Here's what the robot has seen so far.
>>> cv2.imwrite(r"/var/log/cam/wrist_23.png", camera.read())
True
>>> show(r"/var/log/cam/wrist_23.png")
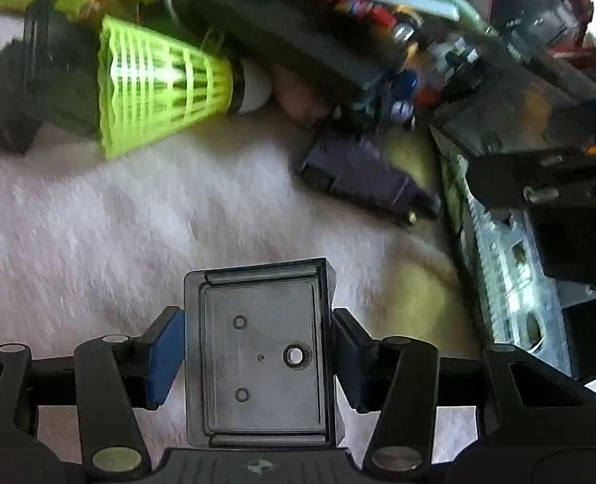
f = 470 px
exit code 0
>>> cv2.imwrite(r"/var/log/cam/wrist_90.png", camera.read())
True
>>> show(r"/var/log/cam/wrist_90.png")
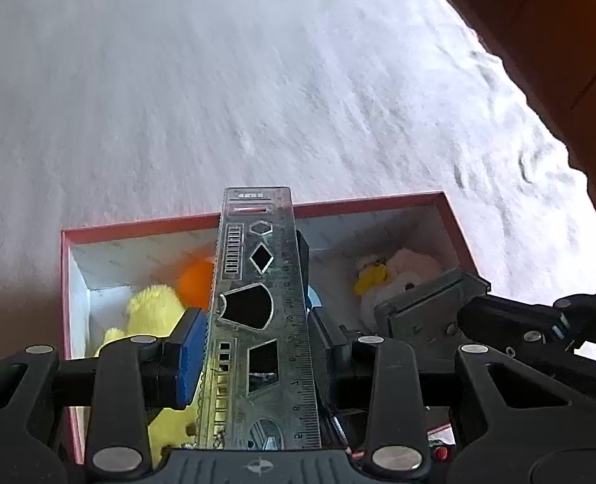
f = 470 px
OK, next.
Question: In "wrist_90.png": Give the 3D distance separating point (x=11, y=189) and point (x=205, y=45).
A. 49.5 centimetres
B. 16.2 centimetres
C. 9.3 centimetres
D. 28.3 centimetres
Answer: D

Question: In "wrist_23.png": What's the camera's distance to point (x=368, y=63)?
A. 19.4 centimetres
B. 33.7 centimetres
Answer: A

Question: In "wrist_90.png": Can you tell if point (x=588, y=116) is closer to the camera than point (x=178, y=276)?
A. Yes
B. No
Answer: B

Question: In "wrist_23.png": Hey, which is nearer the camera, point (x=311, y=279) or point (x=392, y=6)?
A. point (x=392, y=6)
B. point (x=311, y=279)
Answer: B

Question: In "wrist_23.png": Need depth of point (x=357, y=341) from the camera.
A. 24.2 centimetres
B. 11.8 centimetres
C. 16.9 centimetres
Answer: B

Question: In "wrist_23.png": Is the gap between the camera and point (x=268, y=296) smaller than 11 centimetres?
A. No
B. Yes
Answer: A

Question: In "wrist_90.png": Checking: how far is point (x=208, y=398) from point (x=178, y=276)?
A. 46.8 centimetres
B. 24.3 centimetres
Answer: B

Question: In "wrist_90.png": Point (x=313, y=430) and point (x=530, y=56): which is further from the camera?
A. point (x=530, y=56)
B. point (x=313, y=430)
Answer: A

